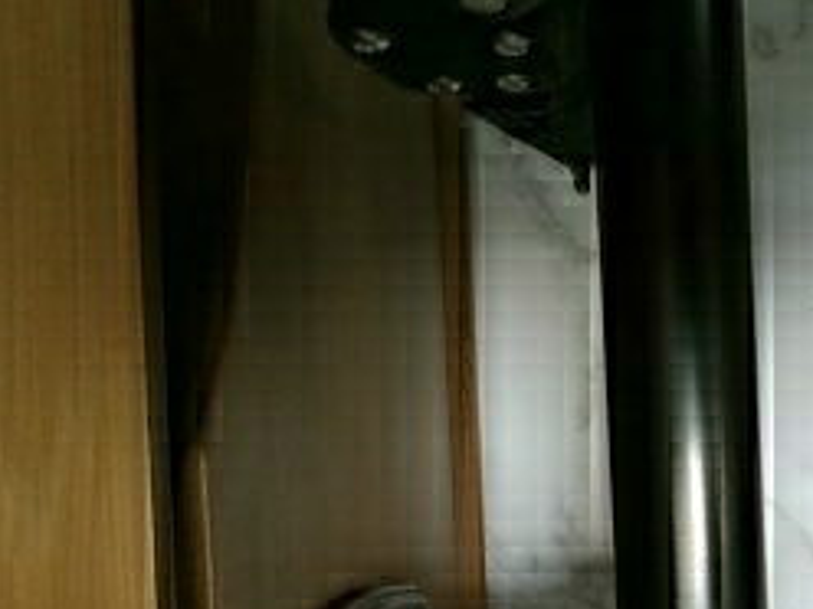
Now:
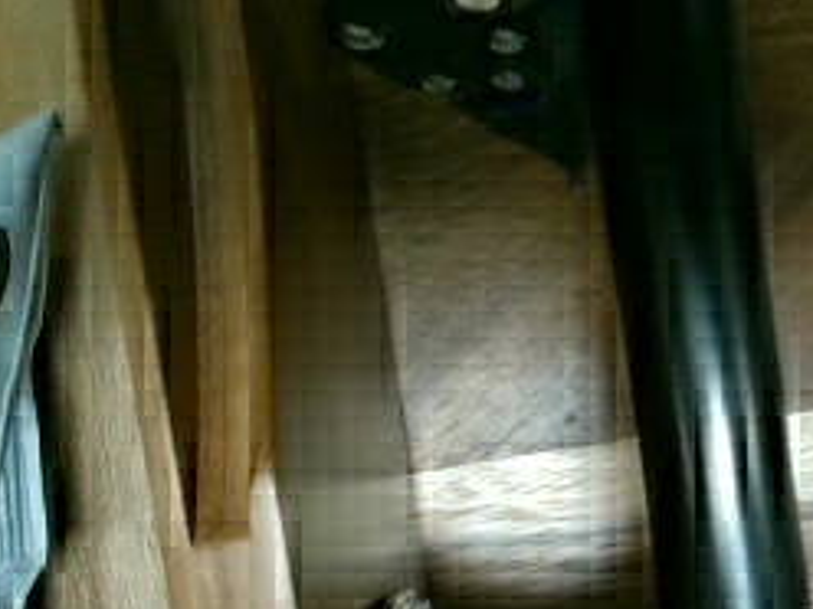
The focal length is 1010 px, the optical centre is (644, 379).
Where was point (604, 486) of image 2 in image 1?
out of view
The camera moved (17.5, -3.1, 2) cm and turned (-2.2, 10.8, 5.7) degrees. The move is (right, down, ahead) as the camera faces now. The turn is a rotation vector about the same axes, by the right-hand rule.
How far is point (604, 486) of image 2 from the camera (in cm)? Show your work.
Match in image 1: out of view, so can't triangulate
Depth ≈ 20.3 cm
